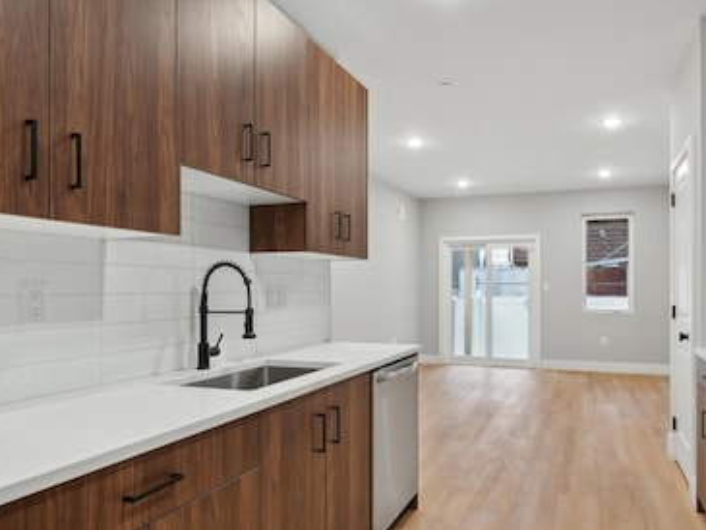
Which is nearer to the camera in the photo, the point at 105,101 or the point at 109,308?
the point at 105,101

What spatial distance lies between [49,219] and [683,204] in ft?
10.9

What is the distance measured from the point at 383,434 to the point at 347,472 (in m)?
0.36

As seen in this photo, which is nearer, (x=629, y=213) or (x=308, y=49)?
(x=308, y=49)

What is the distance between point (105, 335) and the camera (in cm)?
189

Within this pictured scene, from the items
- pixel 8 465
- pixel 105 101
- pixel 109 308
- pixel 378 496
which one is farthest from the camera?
pixel 378 496

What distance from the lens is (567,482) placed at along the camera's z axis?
300 centimetres

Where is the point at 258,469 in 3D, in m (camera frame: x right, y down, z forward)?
(-0.27, 0.61, 1.54)

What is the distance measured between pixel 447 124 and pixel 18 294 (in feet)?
12.3

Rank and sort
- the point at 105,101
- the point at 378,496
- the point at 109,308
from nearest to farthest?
1. the point at 105,101
2. the point at 109,308
3. the point at 378,496

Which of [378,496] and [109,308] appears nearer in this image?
[109,308]

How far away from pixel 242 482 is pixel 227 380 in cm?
78

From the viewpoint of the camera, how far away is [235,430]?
1449 millimetres

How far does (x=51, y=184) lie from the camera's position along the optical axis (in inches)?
54.0

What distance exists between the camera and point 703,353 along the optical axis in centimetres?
227

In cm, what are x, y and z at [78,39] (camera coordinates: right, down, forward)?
(-68, -57, 144)

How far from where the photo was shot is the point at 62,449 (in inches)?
43.7

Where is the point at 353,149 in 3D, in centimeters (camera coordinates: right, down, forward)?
(2, -62, 283)

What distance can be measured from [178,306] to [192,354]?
0.70ft

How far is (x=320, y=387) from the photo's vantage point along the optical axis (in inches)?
73.6

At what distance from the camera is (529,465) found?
3.34m

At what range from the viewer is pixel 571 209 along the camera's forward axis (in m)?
7.18

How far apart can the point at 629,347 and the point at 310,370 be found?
6.05 m
